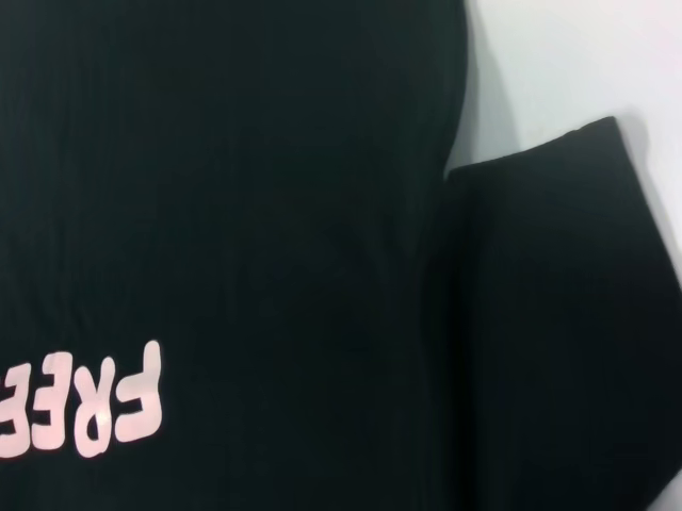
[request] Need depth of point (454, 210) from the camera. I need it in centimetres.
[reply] 24.5 cm
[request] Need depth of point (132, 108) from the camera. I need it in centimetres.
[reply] 39.0 cm
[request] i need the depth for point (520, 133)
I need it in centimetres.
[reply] 23.7 cm
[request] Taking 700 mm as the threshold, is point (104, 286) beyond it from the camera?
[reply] no
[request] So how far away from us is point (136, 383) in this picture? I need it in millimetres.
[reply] 333 mm
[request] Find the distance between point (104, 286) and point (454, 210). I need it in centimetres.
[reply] 21.9 cm
